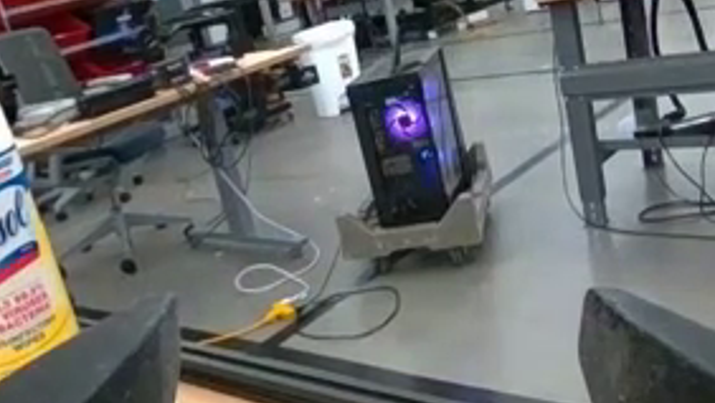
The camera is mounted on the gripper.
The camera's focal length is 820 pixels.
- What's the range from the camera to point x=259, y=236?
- 306.3 centimetres
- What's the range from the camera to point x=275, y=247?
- 303.2 centimetres
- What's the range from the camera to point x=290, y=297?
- 268.5 centimetres
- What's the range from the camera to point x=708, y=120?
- 266.8 centimetres
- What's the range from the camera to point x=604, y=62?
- 247.6 centimetres
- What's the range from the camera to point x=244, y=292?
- 279.6 centimetres
